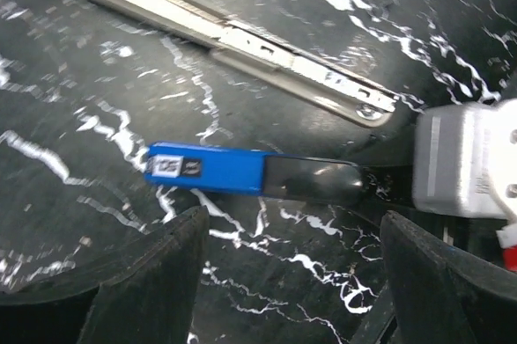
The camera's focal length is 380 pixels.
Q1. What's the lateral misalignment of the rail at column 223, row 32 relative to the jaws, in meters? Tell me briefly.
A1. 0.050m left or so.

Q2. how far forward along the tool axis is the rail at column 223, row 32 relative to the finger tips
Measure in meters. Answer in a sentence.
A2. The rail at column 223, row 32 is 0.162m ahead.

